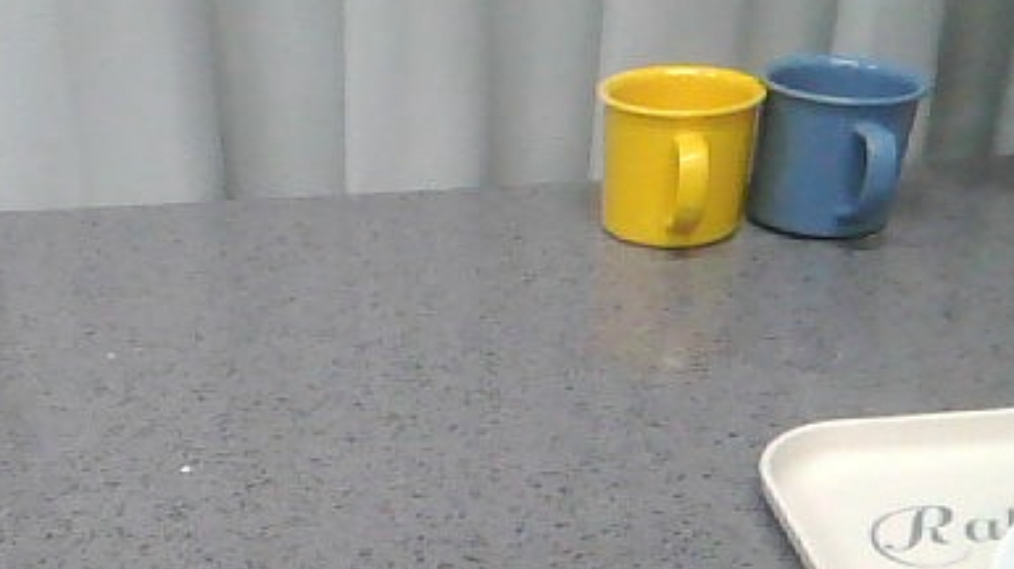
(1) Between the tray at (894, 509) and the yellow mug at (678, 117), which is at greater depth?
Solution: Between the tray at (894, 509) and the yellow mug at (678, 117), the greater distance from the camera belongs to the yellow mug.
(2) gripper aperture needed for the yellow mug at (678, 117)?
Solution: Side to side, the width of the yellow mug at (678, 117) is about 68 mm.
